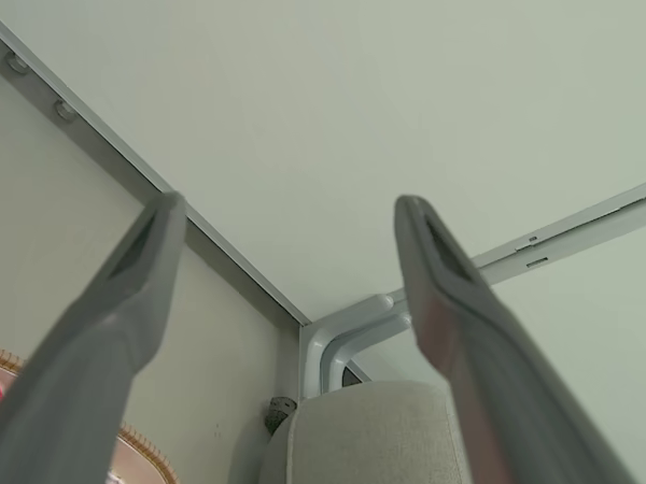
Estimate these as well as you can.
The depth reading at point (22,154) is 716 mm.
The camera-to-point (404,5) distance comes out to 665 mm.
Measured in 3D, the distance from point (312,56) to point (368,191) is 242 mm.
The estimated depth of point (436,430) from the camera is 696 mm.
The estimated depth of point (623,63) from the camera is 717 mm.
